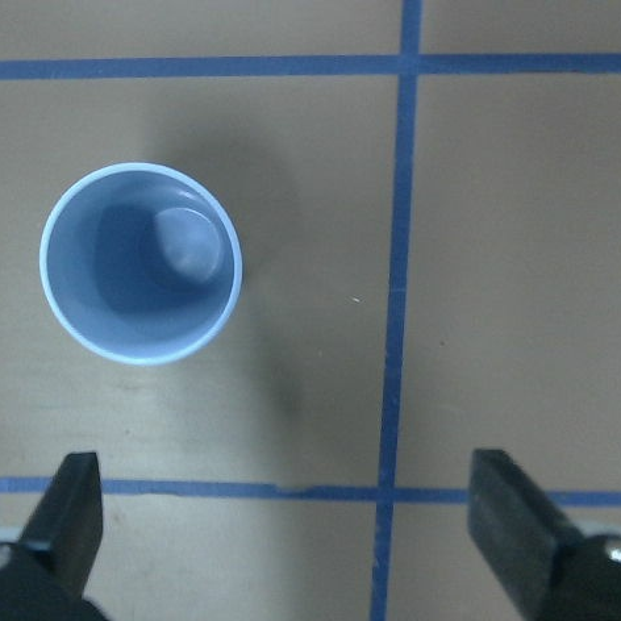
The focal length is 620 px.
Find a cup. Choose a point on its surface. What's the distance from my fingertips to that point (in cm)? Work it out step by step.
Where the fingertips would meet: at (284, 463), depth: about 15.9 cm
Cup: at (140, 253), depth: about 33.9 cm
Forward = object depth - fingertip depth = 33.9 - 15.9 = 18.0 cm
Right of the fingertips: about -6.6 cm
Down from the fingertips: about -7.2 cm
Total distance = sqrt(forward^2 + right^2 + down^2) = sqrt(18.0^2 + (-6.6)^2 + (-7.2)^2) = 20.5 cm
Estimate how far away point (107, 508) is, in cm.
36.9
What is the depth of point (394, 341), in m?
0.341
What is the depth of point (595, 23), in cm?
30.6
